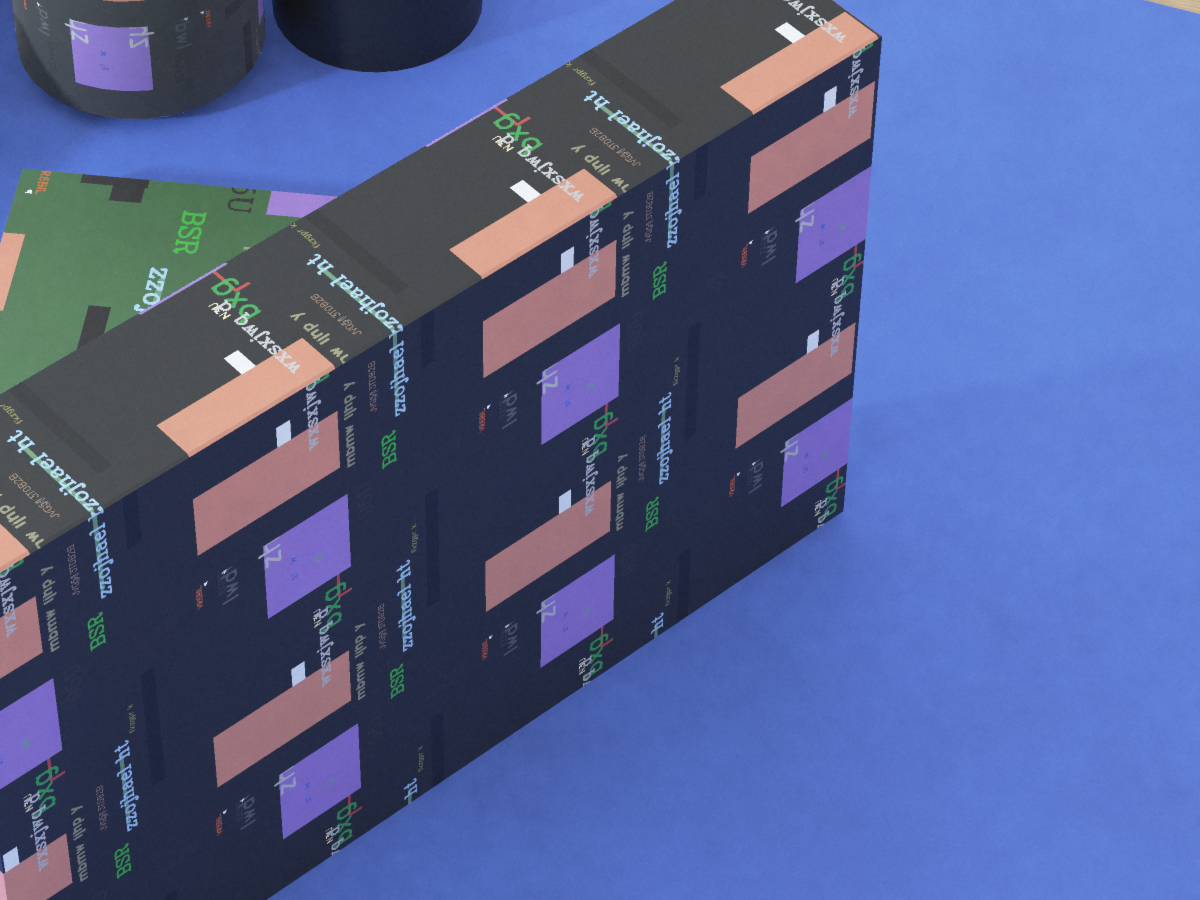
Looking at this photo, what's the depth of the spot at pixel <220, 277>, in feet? Estimated at 3.8 feet.
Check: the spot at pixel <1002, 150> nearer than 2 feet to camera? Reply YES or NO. NO
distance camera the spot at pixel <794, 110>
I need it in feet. Close to 4.0 feet.
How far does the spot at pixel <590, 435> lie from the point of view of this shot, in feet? 4.1 feet.
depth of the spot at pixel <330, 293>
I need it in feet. Somewhere near 3.8 feet.
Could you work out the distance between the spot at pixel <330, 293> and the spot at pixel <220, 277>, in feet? 0.1 feet
